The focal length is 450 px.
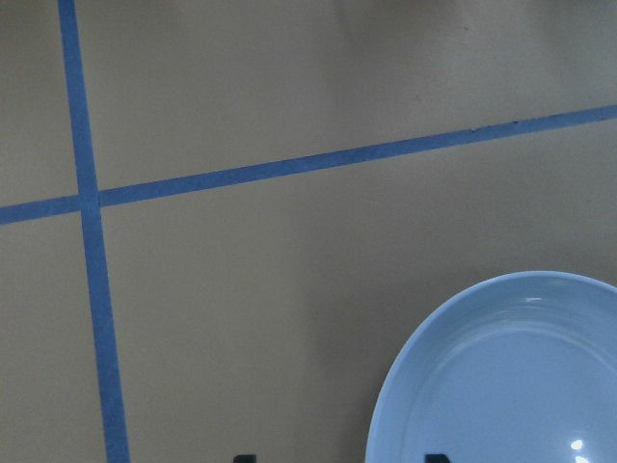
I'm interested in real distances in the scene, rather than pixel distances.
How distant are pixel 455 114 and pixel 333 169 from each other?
0.09 meters

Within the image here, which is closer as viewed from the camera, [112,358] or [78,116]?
[112,358]

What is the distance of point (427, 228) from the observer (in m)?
0.26

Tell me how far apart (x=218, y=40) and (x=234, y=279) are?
154 mm

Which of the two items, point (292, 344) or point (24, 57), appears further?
point (24, 57)

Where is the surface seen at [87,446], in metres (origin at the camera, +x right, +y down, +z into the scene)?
(-0.102, 0.098, 0.206)

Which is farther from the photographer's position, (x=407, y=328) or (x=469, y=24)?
(x=469, y=24)

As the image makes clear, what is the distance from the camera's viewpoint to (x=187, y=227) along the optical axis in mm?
243

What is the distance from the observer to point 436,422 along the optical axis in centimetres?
22.5

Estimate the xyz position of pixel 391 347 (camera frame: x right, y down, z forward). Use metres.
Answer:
(0.044, 0.060, 0.237)

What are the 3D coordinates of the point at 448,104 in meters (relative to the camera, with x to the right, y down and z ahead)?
(0.090, -0.083, 0.289)

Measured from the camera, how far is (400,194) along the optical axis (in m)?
0.27

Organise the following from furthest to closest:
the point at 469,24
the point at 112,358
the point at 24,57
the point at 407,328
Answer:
1. the point at 469,24
2. the point at 24,57
3. the point at 407,328
4. the point at 112,358

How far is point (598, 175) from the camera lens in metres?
0.29

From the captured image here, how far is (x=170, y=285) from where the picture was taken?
0.764ft

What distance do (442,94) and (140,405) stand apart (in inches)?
9.92

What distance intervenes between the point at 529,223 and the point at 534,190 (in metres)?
0.02

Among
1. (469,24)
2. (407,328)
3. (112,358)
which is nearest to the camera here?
(112,358)

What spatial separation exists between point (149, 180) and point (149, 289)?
61 mm

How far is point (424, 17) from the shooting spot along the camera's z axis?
0.31 meters

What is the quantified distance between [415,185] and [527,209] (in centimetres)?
7.1

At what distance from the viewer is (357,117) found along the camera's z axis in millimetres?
277

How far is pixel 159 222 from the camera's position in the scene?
242mm
